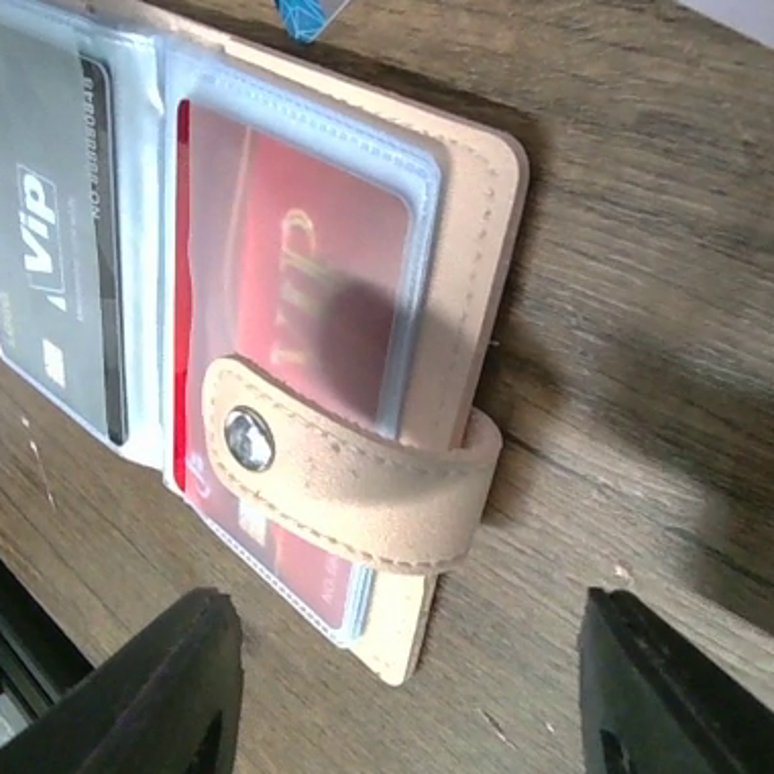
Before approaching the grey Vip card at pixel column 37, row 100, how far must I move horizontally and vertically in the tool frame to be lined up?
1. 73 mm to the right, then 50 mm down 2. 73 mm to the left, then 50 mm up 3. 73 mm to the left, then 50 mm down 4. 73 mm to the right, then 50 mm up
2. 73 mm to the left, then 50 mm up
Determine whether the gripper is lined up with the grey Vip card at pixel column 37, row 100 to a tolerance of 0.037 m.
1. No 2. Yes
1. No
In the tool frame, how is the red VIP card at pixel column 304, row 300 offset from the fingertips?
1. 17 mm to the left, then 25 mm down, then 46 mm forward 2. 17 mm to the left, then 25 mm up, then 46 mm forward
2. 17 mm to the left, then 25 mm up, then 46 mm forward
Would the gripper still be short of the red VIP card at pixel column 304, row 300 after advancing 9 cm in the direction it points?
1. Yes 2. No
2. No
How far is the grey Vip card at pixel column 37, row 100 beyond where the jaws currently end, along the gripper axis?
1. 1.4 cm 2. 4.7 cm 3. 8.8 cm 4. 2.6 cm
3. 8.8 cm
